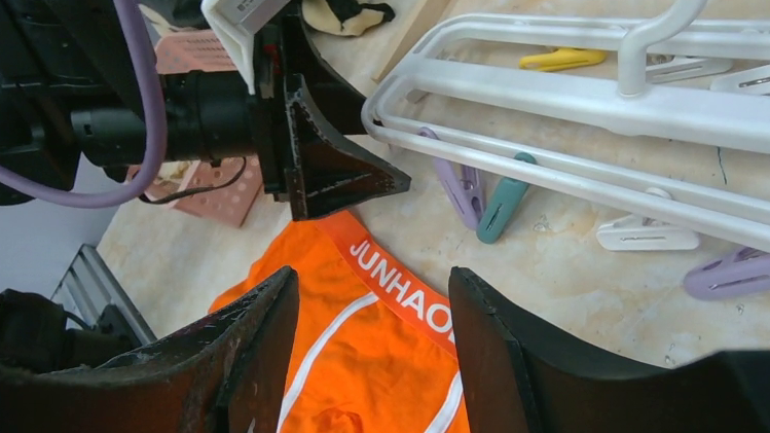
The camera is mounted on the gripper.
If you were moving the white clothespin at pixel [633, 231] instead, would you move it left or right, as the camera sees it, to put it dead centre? Left.
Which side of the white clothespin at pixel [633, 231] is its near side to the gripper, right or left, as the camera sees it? Left.
